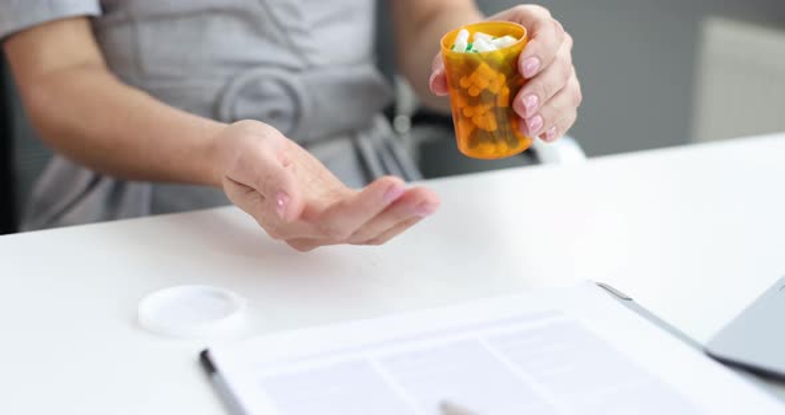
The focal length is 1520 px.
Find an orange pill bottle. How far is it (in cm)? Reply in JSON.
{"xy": [486, 92], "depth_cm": 80.1}
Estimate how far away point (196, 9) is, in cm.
104.6
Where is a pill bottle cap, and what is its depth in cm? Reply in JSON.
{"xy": [192, 311], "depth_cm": 76.0}
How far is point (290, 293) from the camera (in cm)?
78.7
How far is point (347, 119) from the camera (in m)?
1.110
